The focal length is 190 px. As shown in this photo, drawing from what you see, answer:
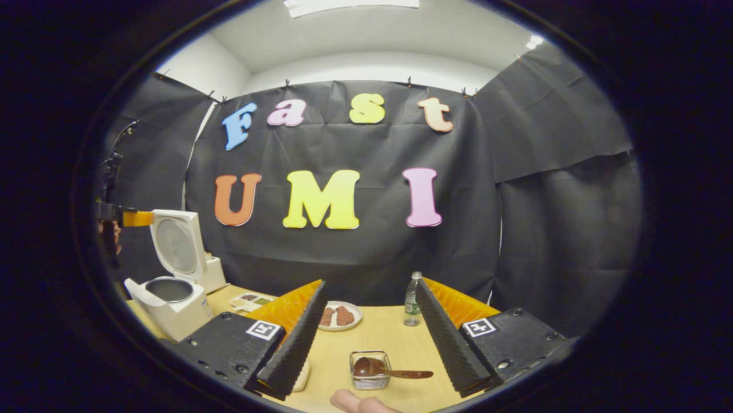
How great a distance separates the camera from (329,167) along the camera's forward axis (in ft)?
2.727

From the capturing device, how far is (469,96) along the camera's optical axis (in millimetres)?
861

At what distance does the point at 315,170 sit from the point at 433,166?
56.0cm

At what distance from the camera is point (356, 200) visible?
0.823 meters

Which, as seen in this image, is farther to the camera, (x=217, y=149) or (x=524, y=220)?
(x=217, y=149)

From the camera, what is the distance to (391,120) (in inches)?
34.18

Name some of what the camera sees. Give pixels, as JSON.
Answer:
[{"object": "bottle", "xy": [411, 299]}, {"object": "small clear glass container", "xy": [370, 382]}, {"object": "open rice cooker", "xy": [172, 287]}]

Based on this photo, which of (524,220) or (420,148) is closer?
(524,220)

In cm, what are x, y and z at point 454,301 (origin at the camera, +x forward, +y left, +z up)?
(10.1, -5.9, -7.0)

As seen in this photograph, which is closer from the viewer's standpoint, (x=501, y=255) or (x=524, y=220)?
(x=524, y=220)

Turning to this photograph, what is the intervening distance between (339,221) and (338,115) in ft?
2.082

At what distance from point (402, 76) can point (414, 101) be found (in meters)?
0.321

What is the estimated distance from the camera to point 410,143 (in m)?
0.838

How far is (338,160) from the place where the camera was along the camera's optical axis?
33.01 inches

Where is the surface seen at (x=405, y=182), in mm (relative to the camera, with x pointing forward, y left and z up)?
(830, -174, 149)

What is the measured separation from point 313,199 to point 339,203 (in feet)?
0.404

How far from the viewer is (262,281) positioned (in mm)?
741

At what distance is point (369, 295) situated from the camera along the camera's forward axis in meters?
0.762
